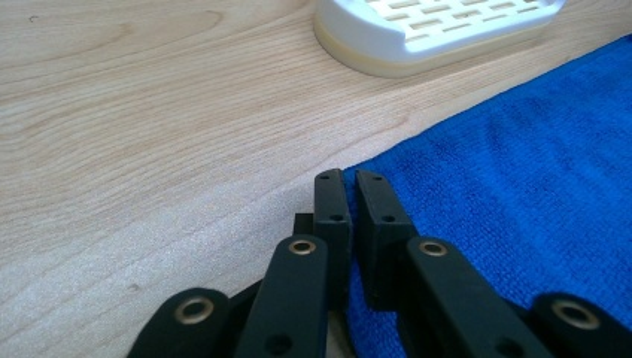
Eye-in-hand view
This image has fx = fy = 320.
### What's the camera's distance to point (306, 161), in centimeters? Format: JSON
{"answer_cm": 12.4}

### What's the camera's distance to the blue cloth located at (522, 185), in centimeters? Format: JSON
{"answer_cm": 13.0}

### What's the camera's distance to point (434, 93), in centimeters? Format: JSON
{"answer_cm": 15.9}

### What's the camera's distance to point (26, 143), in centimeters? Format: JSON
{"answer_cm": 10.7}

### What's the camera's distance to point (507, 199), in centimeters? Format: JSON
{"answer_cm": 11.8}

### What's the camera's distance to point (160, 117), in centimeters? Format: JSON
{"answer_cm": 12.3}

